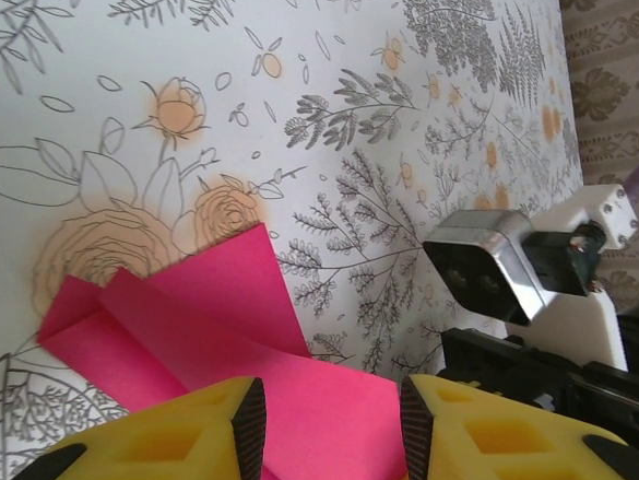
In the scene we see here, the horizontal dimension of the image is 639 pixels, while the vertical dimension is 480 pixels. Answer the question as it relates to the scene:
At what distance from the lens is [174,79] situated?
0.134m

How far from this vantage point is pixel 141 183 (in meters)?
0.124

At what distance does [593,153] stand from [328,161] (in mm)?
542

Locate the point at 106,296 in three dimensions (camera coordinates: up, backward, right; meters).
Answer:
(-0.015, -0.114, -0.057)

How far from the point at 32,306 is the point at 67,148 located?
41 millimetres

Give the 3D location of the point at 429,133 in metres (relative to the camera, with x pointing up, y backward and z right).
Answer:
(0.064, -0.254, 0.066)

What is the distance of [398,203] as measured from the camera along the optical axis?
0.224 metres

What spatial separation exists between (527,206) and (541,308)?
25.3cm

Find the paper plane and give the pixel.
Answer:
(321,414)

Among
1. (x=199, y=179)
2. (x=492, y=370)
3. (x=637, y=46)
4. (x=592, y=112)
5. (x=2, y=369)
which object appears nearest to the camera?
(x=2, y=369)

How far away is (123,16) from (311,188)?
3.44 inches

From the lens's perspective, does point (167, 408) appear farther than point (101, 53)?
No

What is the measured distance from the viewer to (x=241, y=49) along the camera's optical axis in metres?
0.154

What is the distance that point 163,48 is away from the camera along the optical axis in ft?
0.431

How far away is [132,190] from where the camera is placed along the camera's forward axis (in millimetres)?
122

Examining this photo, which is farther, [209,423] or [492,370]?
[492,370]

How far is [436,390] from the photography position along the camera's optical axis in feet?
0.260

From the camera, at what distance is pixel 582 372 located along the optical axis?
16.5cm
